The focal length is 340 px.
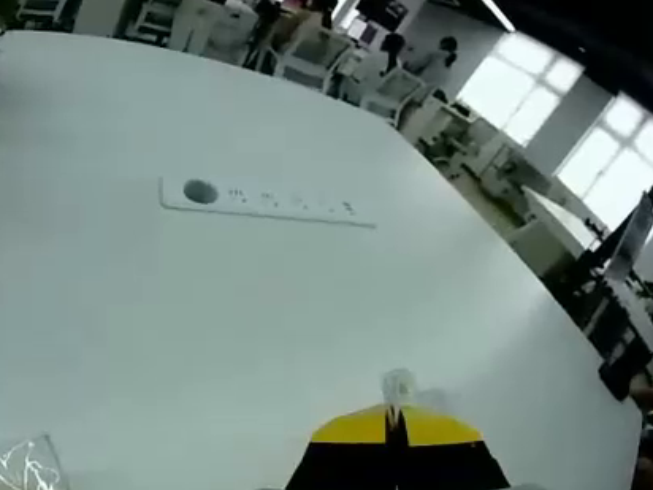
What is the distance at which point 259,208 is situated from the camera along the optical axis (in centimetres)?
38.3

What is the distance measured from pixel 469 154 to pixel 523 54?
2.11 metres

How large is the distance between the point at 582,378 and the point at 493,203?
4.28m

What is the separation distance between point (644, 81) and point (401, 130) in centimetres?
334.2

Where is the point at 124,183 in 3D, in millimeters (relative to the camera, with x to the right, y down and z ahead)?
(-215, -63, 302)

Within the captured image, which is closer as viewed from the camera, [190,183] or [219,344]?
[219,344]

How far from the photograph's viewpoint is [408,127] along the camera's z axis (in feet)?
12.73

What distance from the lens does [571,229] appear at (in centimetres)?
182.9

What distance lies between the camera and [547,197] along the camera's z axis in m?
3.94

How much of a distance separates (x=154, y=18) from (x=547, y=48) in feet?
17.56

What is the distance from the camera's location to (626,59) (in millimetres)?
2337

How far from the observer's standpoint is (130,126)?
0.38 m

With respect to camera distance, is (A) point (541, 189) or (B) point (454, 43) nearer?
(B) point (454, 43)

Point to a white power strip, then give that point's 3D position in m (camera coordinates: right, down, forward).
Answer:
[262, 199], at (-0.079, -0.055, 0.400)

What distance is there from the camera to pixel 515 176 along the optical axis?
427.7 centimetres

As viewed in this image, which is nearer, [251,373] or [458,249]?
[251,373]

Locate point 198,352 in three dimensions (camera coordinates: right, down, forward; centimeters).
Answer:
(-9.4, 7.5, 22.0)

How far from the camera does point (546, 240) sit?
218.9 cm
